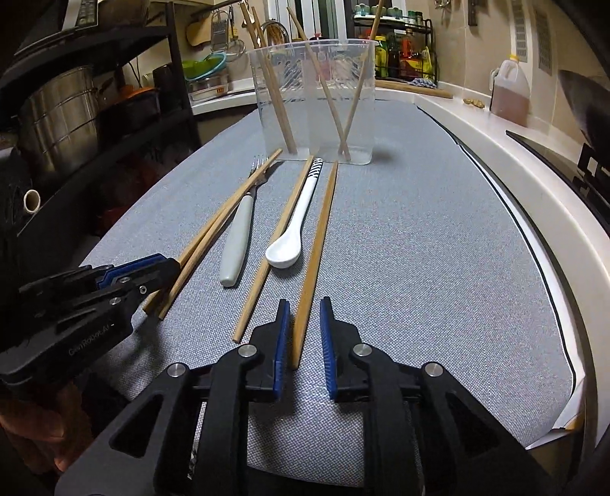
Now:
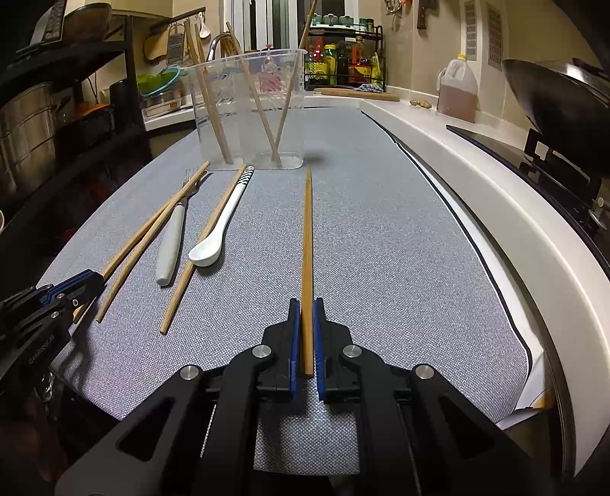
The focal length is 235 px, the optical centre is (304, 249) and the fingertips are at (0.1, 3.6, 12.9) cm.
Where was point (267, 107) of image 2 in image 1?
[334, 96]
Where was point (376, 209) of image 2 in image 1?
[452, 217]
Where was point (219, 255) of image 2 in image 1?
[299, 257]
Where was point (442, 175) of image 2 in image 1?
[507, 185]
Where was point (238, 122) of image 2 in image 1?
[307, 110]
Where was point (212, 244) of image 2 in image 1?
[289, 243]
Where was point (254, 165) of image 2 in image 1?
[322, 157]
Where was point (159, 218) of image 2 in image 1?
[228, 209]
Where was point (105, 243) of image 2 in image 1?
[159, 230]
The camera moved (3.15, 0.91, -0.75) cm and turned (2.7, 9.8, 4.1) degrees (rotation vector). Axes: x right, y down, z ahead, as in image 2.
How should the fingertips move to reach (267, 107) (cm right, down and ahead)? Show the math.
Match in image 1: (334, 96)
Lens distortion: too large to triangulate
Depth ≈ 23.8 cm
Right of the camera ≈ -4.4 cm
Down from the camera ≈ -16.8 cm
Offset = (right, down, depth) − fingertips = (-4.4, -16.8, 23.8) − (0.1, 3.6, 12.9) = (-4.5, -20.4, 10.9) cm
Between the fingers? no
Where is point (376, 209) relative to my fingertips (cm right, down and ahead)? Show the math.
Match in image 1: (452, 217)
Lens distortion: too large to triangulate
Depth ≈ 21.1 cm
Right of the camera ≈ 6.8 cm
Down from the camera ≈ -3.8 cm
Offset = (right, down, depth) − fingertips = (6.8, -3.8, 21.1) − (0.1, 3.6, 12.9) = (6.7, -7.4, 8.2) cm
Between the fingers? no
